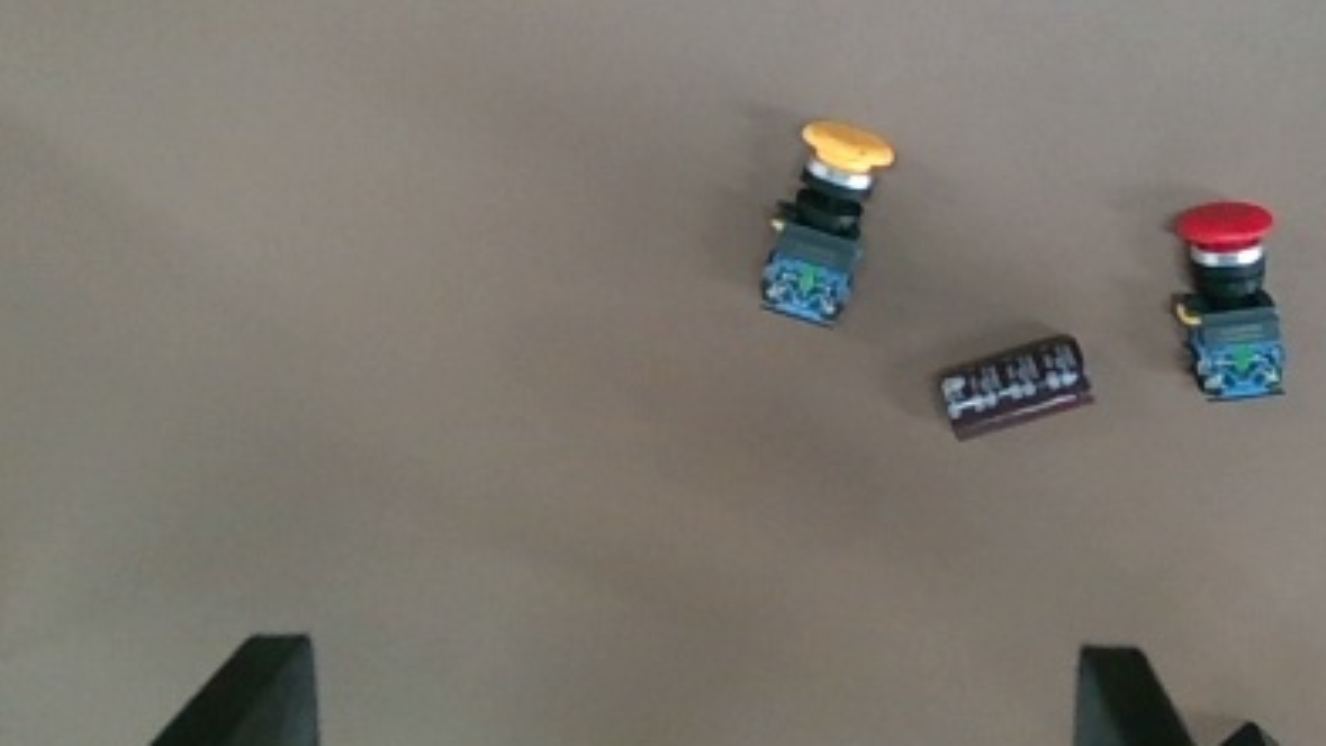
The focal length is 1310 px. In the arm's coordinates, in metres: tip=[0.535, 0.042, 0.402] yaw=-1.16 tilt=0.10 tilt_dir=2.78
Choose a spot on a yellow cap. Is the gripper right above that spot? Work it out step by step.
Yellow cap: at (841, 146)
Spot straight below the gripper: (821, 180)
Offset right in the picture ≈ 0.008 m
Offset up in the picture ≈ 0.014 m
Picture right, in the arm's axes = (cos(yaw), sin(yaw)) = (cos(-1.16), sin(-1.16)) = (0.399, -0.917)
Picture up, in the arm's axes = (-sin(yaw), cos(yaw)) = (0.917, 0.399)
Move = offset right · picture right + offset up · picture up = 0.008 · (0.399, -0.917) + 0.014 · (0.917, 0.399) = (0.016, -0.002) m
Target = tip + move = (0.535, 0.042) + (0.016, -0.002) = (0.551, 0.040) m
Distance to move = √(0.016² + (-0.002)²) = 0.016 m
Lined up (within 0.02 m)? 0.016 < 0.02, so yes
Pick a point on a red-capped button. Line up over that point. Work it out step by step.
Red-capped button: at (1226, 224)
Spot straight below the gripper: (821, 180)
Offset right in the picture ≈ 0.165 m
Offset up in the picture ≈ -0.019 m
Picture right, in the arm's axes = (cos(yaw), sin(yaw)) = (cos(-1.16), sin(-1.16)) = (0.399, -0.917)
Picture up, in the arm's axes = (-sin(yaw), cos(yaw)) = (0.917, 0.399)
Move = offset right · picture right + offset up · picture up = 0.165 · (0.399, -0.917) + (-0.019) · (0.917, 0.399) = (0.048, -0.159) m
Target = tip + move = (0.535, 0.042) + (0.048, -0.159) = (0.583, -0.117) m
Distance to move = √(0.048² + (-0.159)²) = 0.166 m
Lined up before the move (within 0.02 m)? 0.166 ≥ 0.02, so no
